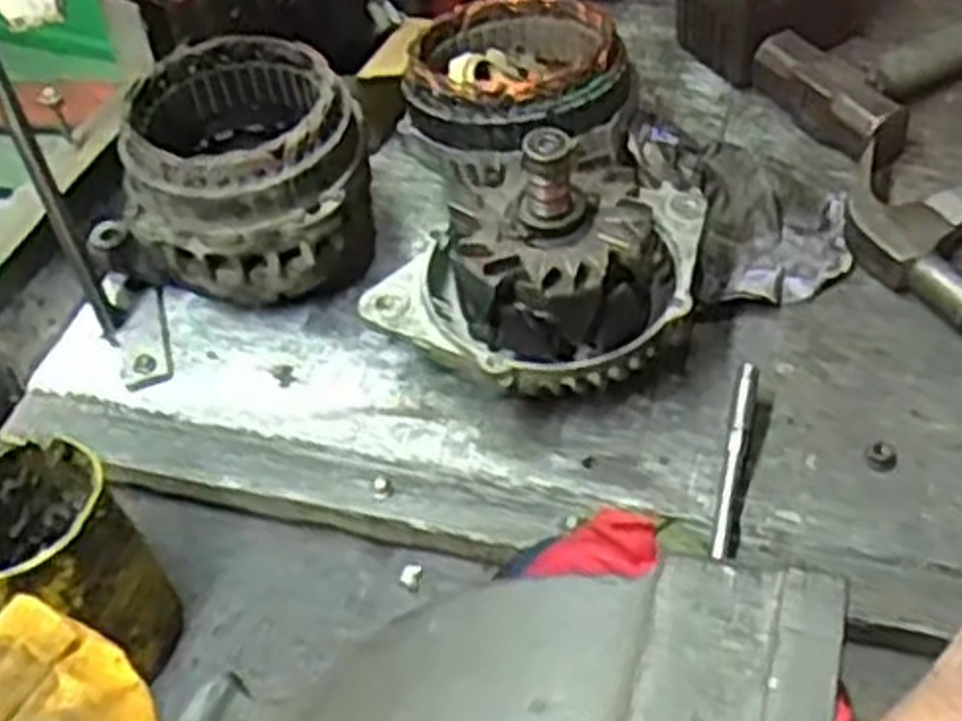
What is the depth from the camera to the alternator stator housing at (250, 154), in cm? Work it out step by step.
Edge pixels: (90, 233), (377, 233)
Actual size across the line of sight ≈ 16.5 cm
Apparent size = 377 - 90 = 287 px
Focal length ≈ 1190 px
Depth = focal length · actual size / apparent size = 1190 · 16.5 / 287 = 68.4 cm
